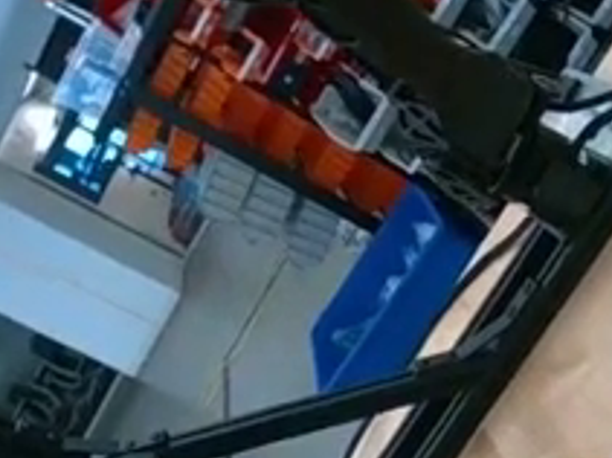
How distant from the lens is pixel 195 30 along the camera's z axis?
2.548 metres

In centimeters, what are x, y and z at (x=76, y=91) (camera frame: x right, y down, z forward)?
(-68.0, -40.1, 282.4)

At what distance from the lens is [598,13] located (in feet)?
7.364

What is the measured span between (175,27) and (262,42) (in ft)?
0.831

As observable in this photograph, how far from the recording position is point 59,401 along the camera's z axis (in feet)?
17.569

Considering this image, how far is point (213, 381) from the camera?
5368mm

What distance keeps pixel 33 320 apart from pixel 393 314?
3.453 meters

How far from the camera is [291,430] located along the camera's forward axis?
2.218 ft

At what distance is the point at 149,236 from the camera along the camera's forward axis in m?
5.440

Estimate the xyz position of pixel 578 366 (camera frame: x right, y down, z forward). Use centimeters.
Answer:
(18.0, 9.2, 61.5)

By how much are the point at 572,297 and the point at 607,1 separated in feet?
5.687

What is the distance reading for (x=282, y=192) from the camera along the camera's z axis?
2.833 m

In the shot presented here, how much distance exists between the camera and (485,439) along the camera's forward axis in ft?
2.212

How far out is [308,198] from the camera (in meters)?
2.803

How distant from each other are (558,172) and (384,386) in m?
0.196

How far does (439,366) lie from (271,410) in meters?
0.128

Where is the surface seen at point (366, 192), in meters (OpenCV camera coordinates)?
(0.175, -0.098, 2.759)
